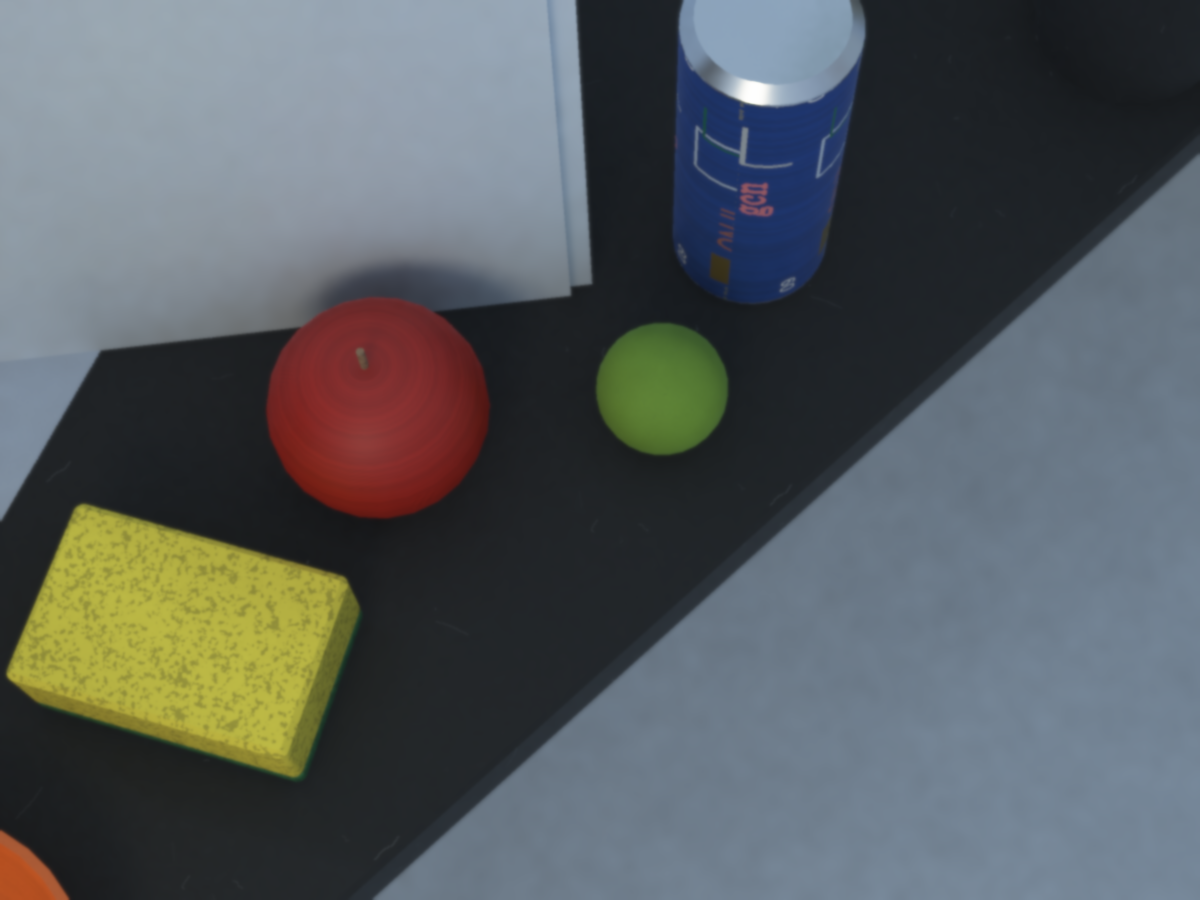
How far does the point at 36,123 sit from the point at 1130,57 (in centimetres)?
35.9

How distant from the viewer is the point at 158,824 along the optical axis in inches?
23.28

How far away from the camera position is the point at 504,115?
21.42 inches

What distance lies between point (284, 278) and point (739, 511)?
167mm

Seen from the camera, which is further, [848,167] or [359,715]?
[848,167]

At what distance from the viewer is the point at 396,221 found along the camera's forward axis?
0.593 meters

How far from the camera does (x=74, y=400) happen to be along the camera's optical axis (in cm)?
64.5

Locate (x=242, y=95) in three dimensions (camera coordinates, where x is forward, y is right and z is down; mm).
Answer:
(519, -98, -97)

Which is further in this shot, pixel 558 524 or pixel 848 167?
pixel 848 167

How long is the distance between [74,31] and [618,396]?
0.671ft

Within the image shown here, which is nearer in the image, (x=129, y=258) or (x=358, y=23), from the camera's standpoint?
(x=358, y=23)

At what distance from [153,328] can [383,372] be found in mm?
109

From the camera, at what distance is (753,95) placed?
0.531 meters

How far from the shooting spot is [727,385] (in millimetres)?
616

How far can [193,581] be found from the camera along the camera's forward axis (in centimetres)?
58.2

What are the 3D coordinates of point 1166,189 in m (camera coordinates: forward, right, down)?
(1.451, 0.433, -0.199)

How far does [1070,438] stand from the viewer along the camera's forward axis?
4.518 feet

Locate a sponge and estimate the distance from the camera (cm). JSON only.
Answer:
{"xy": [188, 641], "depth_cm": 57.5}
